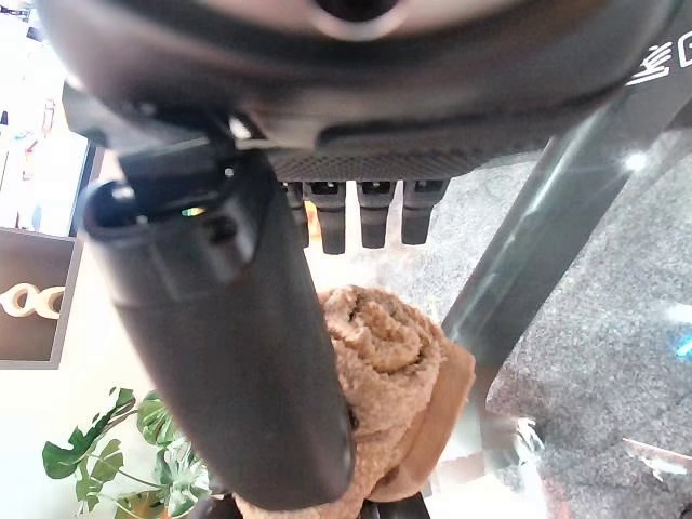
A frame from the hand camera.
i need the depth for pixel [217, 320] The depth is 6.2 cm.
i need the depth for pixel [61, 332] The depth is 124.0 cm.
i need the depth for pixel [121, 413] The depth is 112.9 cm.
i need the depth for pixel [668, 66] The depth is 21.2 cm.
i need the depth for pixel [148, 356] The depth is 6.7 cm.
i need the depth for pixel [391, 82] The depth is 4.7 cm.
